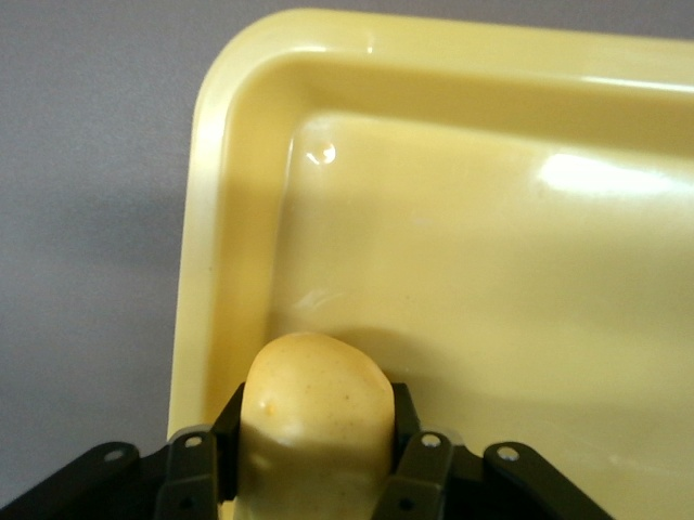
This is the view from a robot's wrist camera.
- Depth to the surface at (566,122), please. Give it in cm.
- 14.3 cm.
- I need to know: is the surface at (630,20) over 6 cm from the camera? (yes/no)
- Yes.
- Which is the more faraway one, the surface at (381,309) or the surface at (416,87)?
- The surface at (381,309).
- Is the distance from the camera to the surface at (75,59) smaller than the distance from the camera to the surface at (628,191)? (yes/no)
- No.
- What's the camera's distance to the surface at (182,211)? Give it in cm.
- 18.3 cm.
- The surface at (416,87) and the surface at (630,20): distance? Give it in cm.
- 7.3 cm.
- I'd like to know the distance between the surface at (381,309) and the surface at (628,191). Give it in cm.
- 10.1 cm.
